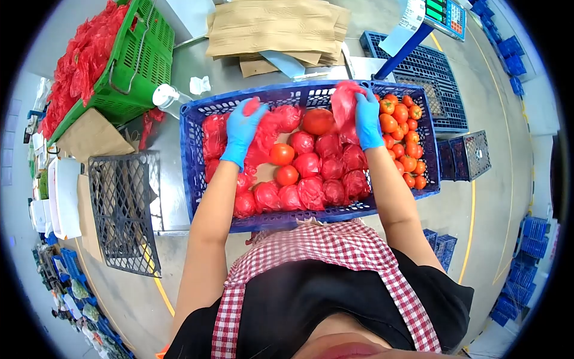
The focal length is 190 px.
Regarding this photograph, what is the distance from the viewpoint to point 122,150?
469 millimetres

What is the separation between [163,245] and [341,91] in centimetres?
189.2

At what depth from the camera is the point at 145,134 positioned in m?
0.569

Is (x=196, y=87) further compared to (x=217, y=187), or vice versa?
(x=196, y=87)

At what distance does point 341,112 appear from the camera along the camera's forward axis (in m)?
0.381

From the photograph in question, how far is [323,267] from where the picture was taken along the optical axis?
0.200 metres

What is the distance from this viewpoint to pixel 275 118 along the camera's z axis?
0.382 meters

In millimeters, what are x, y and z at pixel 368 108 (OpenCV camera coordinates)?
(174, -150, 346)

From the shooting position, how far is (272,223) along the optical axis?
1.370ft

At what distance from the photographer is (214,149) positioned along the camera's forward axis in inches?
19.67

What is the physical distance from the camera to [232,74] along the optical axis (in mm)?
635

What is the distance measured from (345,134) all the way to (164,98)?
1.693ft

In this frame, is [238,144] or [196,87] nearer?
[238,144]

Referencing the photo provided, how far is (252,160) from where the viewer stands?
1.445 feet

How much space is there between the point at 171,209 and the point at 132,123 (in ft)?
1.386

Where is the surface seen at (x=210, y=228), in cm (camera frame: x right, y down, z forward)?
(-14.0, 9.0, 31.1)

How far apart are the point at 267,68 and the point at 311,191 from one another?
0.433 meters

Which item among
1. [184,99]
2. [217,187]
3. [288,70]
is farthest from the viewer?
[288,70]

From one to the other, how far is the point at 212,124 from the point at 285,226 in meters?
0.351

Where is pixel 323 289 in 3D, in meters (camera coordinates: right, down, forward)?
(0.042, 0.127, 0.184)

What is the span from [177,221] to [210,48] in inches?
25.17

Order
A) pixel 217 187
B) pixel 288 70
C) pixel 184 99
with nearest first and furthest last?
pixel 217 187 → pixel 184 99 → pixel 288 70
